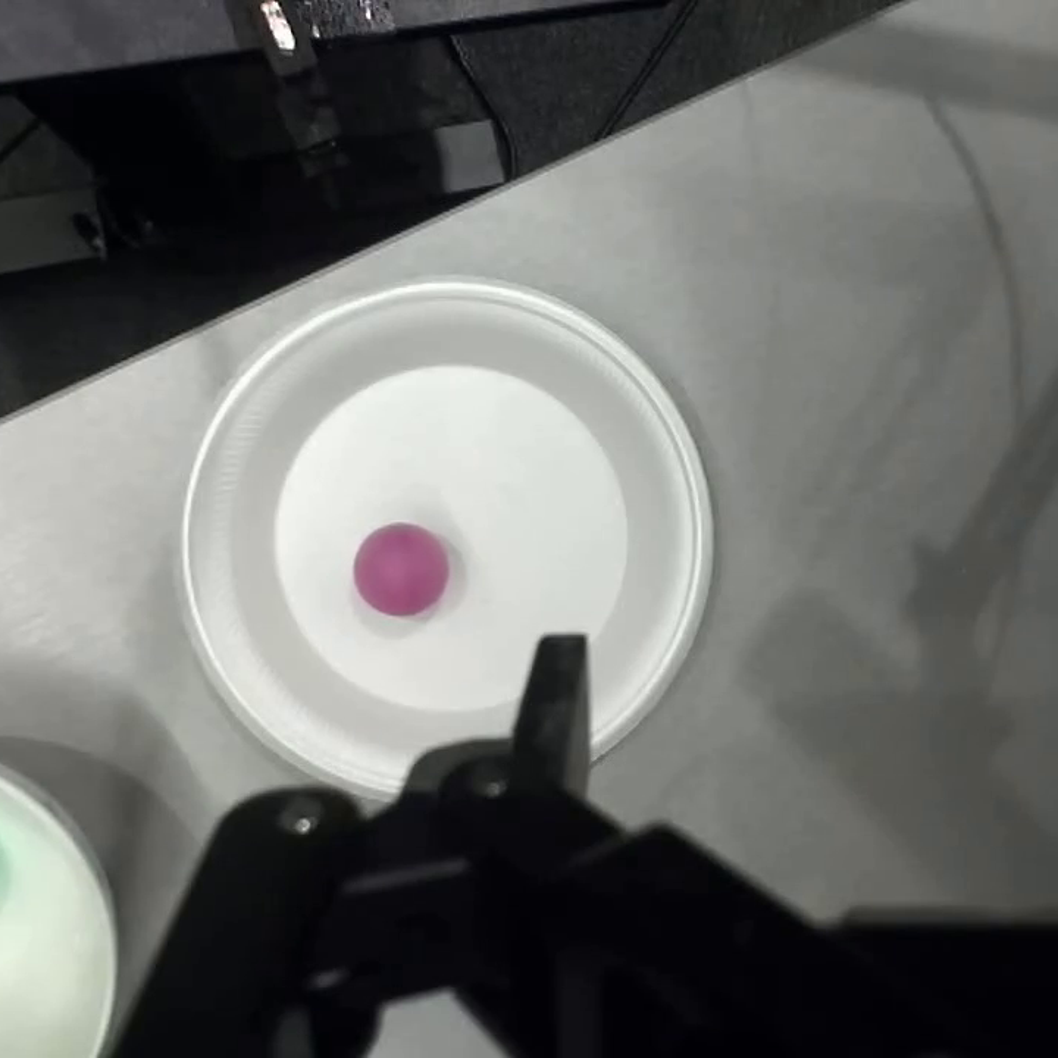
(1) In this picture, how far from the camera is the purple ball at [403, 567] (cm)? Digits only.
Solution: 44
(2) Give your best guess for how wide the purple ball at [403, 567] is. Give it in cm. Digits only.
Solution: 4
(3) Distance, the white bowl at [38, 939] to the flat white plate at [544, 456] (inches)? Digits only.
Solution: 11
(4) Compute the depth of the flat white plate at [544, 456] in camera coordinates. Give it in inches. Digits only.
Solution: 19
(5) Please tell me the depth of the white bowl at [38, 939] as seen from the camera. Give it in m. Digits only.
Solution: 0.43
